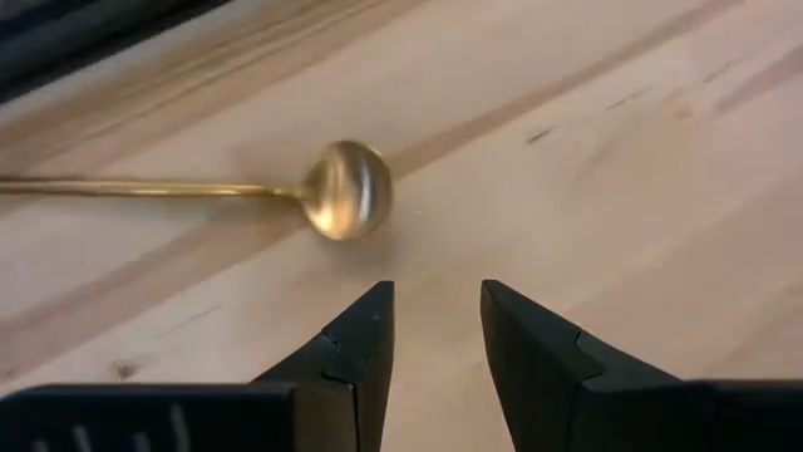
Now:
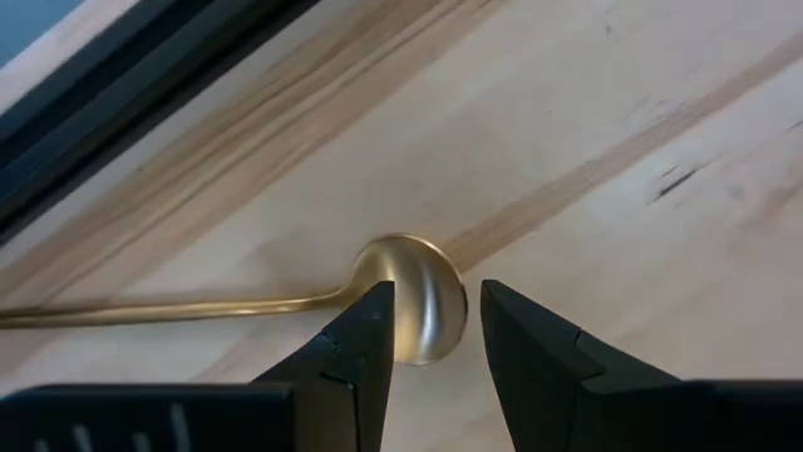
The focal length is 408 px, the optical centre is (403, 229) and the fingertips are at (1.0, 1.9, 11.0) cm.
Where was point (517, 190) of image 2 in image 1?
[438, 125]
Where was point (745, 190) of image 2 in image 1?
[583, 145]
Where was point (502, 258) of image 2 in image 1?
[425, 172]
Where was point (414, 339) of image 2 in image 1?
[352, 219]
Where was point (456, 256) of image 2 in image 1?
[392, 166]
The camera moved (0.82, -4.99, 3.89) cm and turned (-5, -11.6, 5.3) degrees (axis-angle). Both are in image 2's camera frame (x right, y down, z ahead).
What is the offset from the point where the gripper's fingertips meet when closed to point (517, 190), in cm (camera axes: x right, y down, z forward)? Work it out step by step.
In image 1: (438, 125)
Lens distortion: small
With the camera's turn undone = (438, 125) rotated by (5, 11.6, -5.3) degrees = (514, 74)
Shift in y = 74 - 190 = -116 px
Pixels from centre = 74 - 229 = -155 px
Depth = (focal length * move down - pixels from centre * move ahead) / shift = (408 * (-4.99) - (-155) * 3.89) / (-116) = (-2035.92 - (-602.95)) / (-116) = -1432.97 / (-116) = 12.4 cm
Right of the camera = (x - centre x) * depth / focal length = (517 - 403) * 12.4 / 408 = 3.5 cm
Down from the camera = (y - centre y) * depth / focal length = (190 - 229) * 12.4 / 408 = -1.2 cm
Offset = (right, down, depth) - fingertips = (3.5, -1.2, 12.4) - (1.0, 1.9, 11.0) = (2.5, -3.1, 1.4) cm
Would closing now pinch that exact spot? no
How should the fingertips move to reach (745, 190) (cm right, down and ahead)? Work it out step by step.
In image 1: (583, 145)
Lens distortion: small
With the camera's turn undone = (583, 145) rotated by (5, 11.6, -5.3) degrees = (687, 71)
Shift in y = 71 - 190 = -119 px
Pixels from centre = 71 - 229 = -158 px
Depth = (focal length * move down - pixels from centre * move ahead) / shift = (408 * (-4.99) - (-158) * 3.89) / (-119) = (-2035.92 - (-614.62)) / (-119) = -1421.3 / (-119) = 11.9 cm
Right of the camera = (x - centre x) * depth / focal length = (745 - 403) * 11.9 / 408 = 10.0 cm
Down from the camera = (y - centre y) * depth / focal length = (190 - 229) * 11.9 / 408 = -1.1 cm
Offset = (right, down, depth) - fingertips = (10.0, -1.1, 11.9) - (1.0, 1.9, 11.0) = (9.0, -3.0, 0.9) cm
Would closing now pinch that exact spot? no
